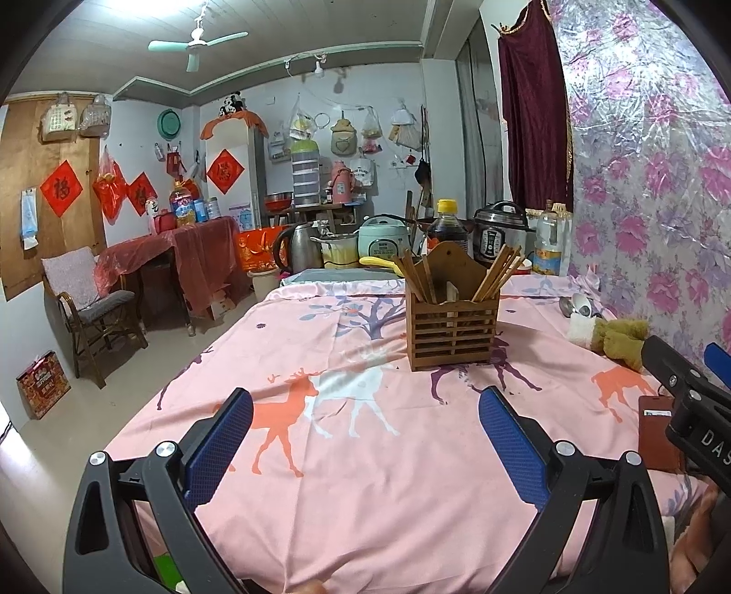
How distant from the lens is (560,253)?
0.805 m

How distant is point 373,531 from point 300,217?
7.673ft

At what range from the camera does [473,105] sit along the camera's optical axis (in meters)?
1.863

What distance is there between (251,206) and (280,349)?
2212 millimetres

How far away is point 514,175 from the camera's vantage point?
106.0 centimetres

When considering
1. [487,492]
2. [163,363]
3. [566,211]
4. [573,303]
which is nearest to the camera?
[487,492]

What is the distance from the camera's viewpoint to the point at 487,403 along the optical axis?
105 millimetres

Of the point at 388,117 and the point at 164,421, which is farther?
the point at 388,117

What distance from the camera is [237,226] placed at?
2.136 meters

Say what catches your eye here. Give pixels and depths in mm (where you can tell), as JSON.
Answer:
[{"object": "pink deer-print tablecloth", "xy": [357, 457], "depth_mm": 293}, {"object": "brown wallet case", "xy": [656, 433]}, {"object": "slatted wooden utensil holder", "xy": [452, 329], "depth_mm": 425}]

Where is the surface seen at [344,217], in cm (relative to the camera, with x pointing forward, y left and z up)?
(227.7, 19.3, 78.9)

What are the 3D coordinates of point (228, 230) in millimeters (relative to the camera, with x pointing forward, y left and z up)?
(1980, 1105, 643)

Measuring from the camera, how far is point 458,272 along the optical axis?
0.448 m

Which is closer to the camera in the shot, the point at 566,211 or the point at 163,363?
the point at 566,211

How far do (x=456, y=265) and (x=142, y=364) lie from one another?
1941mm

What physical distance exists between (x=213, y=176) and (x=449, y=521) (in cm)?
291.2

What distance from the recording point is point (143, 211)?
1.902m

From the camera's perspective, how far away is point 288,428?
1.105 ft
